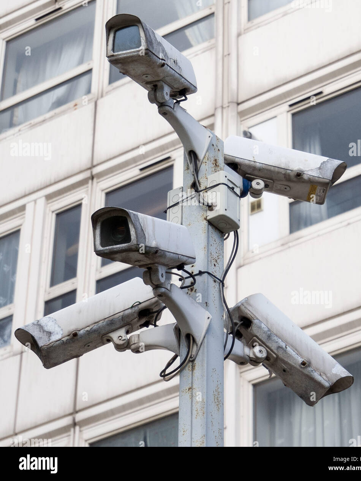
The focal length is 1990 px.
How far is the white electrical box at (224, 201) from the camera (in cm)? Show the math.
Edge pixels: (227, 168), (226, 234)
True span ≈ 36.9 cm
Apparent span = √((227 - 226)² + (234 - 168)²) = 66 px
Distance = focal length × true span / apparent span = 1990 × 36.9 / 66 = 1112.6 cm
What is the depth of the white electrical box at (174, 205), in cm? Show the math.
Edge pixels: (177, 187), (176, 223)
True span ≈ 20.7 cm
Apparent span = √((177 - 176)² + (223 - 187)²) = 36 px
Distance = focal length × true span / apparent span = 1990 × 20.7 / 36 = 1144.2 cm
